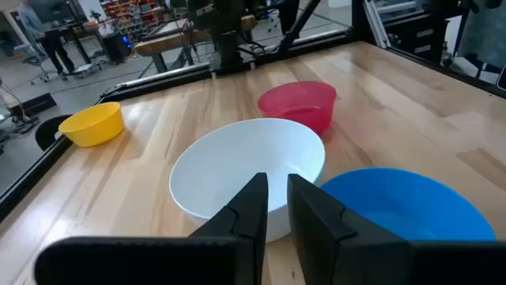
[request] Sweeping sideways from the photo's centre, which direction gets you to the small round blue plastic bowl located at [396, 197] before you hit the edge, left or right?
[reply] right
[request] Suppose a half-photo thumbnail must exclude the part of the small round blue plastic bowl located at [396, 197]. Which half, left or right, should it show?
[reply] left
